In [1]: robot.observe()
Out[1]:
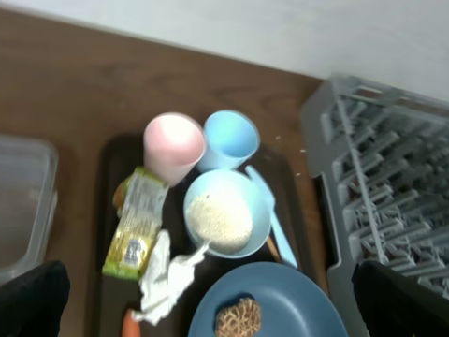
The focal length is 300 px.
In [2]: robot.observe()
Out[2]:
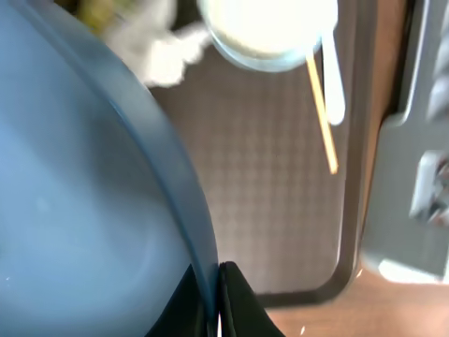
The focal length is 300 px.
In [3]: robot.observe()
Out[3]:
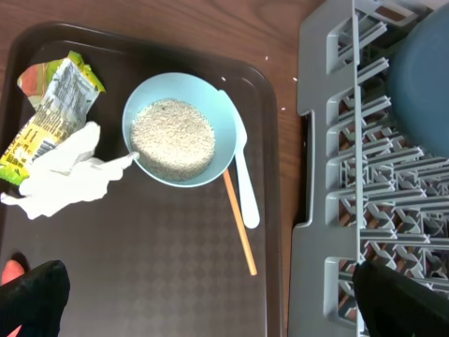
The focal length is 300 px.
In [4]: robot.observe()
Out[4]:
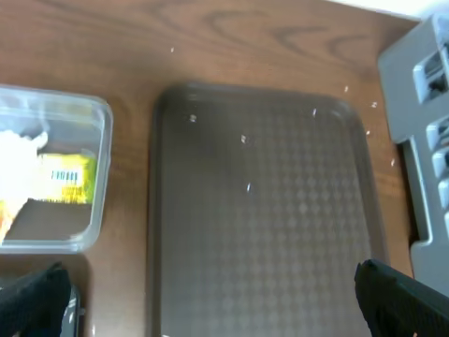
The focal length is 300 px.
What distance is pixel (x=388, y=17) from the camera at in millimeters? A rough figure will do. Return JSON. {"estimate_mm": 566}
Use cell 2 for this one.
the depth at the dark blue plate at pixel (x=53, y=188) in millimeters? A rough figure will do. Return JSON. {"estimate_mm": 121}
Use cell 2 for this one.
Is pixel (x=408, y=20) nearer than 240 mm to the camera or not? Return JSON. {"estimate": false}
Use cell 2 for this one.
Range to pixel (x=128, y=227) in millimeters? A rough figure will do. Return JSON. {"estimate_mm": 125}
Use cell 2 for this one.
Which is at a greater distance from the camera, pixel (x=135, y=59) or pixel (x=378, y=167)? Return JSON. {"estimate": "pixel (x=378, y=167)"}
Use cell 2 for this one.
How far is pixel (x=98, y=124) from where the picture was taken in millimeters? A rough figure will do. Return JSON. {"estimate_mm": 102}
